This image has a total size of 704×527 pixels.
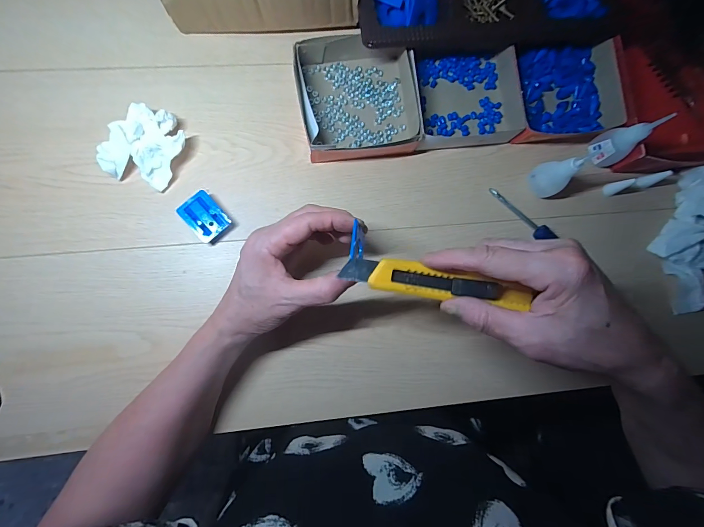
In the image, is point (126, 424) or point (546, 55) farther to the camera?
point (546, 55)

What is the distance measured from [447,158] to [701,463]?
335mm

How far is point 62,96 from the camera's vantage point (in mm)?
356

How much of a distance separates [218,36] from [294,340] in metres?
0.346

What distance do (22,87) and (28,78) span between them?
0.036ft

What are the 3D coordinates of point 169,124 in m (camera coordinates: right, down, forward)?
(-0.186, -0.142, 0.354)

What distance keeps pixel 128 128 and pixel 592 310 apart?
415 millimetres

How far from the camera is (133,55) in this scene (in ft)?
1.232

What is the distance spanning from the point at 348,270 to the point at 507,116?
0.932 feet

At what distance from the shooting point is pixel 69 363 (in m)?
0.342

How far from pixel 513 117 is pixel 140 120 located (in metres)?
0.390

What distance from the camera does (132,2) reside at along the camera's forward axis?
380mm

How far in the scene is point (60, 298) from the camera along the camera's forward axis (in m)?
0.343

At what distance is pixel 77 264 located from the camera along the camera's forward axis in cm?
34.6

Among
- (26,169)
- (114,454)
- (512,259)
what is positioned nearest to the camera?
(512,259)

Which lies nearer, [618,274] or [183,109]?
[183,109]

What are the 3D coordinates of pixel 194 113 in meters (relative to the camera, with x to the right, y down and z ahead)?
(-0.170, -0.162, 0.374)

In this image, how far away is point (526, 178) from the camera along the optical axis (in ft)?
1.291

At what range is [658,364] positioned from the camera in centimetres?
21.3

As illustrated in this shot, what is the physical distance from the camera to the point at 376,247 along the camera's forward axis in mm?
374

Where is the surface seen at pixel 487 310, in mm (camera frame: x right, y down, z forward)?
(94, 32, 239)

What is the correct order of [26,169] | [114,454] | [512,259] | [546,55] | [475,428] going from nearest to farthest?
[512,259] < [114,454] < [26,169] < [546,55] < [475,428]

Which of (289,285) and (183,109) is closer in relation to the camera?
(289,285)
